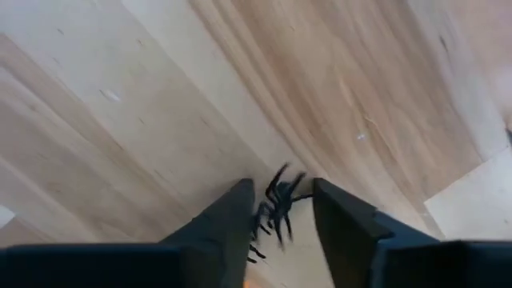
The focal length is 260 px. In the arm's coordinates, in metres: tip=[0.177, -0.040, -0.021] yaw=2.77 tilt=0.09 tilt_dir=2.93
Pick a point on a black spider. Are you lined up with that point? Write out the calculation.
Black spider: pixel (276, 210)
Going straight down, the gripper lands at: (286, 188)
Gap right in the picture ≈ -0.005 m
Gap up in the picture ≈ -0.008 m
Picture right, in the arm's axes = (cos(yaw), sin(yaw)) = (cos(2.77), sin(2.77)) = (-0.932, 0.363)
Picture up, in the arm's axes = (-sin(yaw), cos(yaw)) = (-0.363, -0.932)
Move = gap right × picture right + gap up × picture up = -0.005 × (-0.932, 0.363) + (-0.008) × (-0.363, -0.932) = (0.008, 0.006) m
Goal = tip + move = (0.177, -0.040) + (0.008, 0.006) = (0.185, -0.034) m
Distance to move = √(0.008² + 0.006²) = 0.010 m
Lined up (within 0.02 m)? 0.010 < 0.02, so yes
